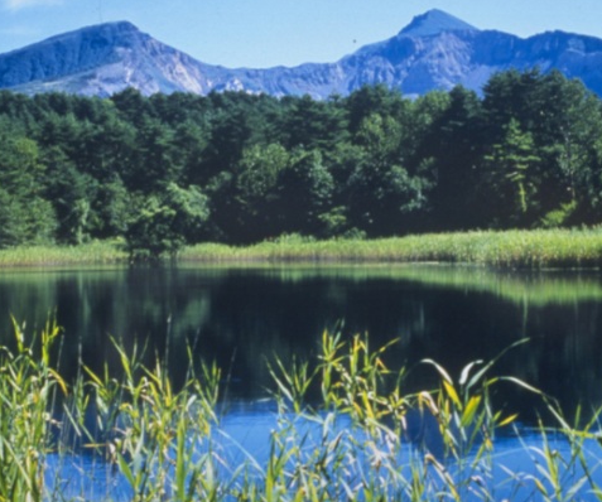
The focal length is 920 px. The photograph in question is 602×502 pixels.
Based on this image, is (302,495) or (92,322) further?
(92,322)

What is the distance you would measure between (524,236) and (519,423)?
26.9 m

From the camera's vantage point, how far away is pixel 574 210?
47575 mm

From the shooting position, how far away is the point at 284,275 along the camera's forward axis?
32.6 metres

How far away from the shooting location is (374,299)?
68.7 ft

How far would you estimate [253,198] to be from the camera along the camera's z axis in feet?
189

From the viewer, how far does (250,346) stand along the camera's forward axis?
13909 millimetres

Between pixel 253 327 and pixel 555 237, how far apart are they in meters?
18.0

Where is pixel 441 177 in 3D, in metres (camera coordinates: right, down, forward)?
(8.58, -4.53, 56.62)

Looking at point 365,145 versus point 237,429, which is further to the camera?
point 365,145

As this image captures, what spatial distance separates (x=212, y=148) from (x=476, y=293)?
44098 millimetres

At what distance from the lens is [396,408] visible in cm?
449

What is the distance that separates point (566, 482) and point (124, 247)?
48.1 meters

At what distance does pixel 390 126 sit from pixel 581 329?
1870 inches

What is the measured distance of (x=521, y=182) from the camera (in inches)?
1979

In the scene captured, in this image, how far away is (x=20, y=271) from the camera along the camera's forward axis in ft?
131

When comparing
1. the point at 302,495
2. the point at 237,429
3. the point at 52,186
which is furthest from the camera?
the point at 52,186

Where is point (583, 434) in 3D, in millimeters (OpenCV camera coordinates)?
(1074, 698, 3537)

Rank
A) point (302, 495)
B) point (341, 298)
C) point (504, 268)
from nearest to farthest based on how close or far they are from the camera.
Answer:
point (302, 495) → point (341, 298) → point (504, 268)

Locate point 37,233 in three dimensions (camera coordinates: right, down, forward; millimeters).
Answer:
(-15896, -1026, 55248)

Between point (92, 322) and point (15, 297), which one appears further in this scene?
point (15, 297)

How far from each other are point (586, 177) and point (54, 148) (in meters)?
34.4

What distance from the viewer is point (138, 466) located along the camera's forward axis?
11.7 ft
